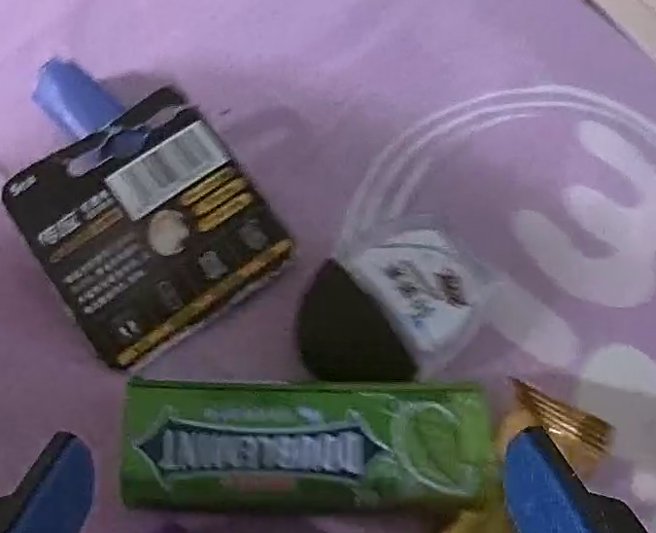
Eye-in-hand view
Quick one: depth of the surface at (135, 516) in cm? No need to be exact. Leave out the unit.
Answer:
13
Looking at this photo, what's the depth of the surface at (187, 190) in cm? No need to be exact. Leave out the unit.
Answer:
16
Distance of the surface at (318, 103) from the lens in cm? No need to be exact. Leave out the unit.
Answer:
19
